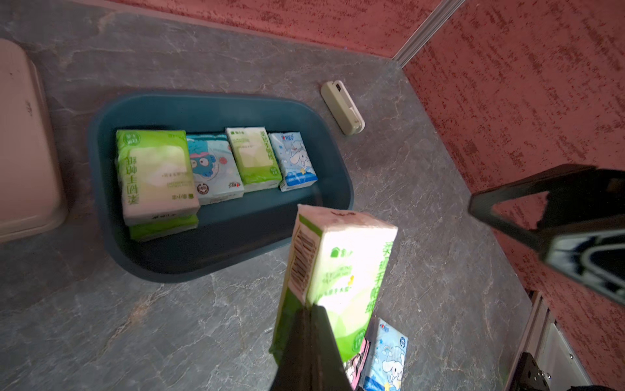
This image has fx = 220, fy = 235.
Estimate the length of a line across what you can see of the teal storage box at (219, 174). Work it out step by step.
Physical size ~ 24.6 cm
Edges: (95, 200), (338, 151)
Size in the image = sqrt((338 - 95)**2 + (200 - 151)**2) = 248 px
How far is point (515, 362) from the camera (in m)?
0.426
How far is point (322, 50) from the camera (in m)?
0.490
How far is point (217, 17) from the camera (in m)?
0.387
